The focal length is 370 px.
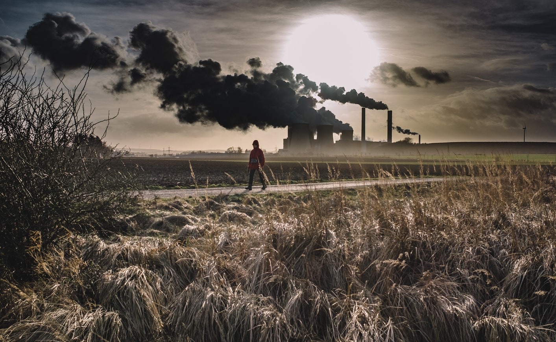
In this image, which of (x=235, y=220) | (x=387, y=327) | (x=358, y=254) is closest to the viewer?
(x=387, y=327)

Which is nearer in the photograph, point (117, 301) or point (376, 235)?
point (117, 301)

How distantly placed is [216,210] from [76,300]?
4.56m

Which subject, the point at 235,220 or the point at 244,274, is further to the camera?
the point at 235,220

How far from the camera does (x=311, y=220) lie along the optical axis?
21.8 ft

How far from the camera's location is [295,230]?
6516 millimetres

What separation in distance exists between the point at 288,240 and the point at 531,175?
8.61 meters

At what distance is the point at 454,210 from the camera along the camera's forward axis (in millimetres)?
7574

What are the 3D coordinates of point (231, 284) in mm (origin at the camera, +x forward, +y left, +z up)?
(5742, 705, -1736)

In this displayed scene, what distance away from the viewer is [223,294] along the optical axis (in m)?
5.38

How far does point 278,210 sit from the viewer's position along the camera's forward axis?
23.1 feet

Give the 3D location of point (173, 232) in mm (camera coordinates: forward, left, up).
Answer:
(8031, 2243, -1324)

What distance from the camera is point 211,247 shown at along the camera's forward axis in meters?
6.15

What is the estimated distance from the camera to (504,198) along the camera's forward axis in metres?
7.88

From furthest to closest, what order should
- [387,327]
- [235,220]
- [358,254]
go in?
[235,220]
[358,254]
[387,327]

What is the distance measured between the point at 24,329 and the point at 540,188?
953 centimetres

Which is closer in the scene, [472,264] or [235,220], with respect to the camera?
[472,264]

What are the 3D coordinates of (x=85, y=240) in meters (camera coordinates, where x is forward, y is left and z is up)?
(6.61, 3.39, -1.22)

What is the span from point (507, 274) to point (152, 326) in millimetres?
5445

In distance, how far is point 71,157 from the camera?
6.28 m

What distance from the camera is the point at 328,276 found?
19.4 ft

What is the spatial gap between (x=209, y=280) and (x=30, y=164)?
3.08 m

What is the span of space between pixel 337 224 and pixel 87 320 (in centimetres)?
425
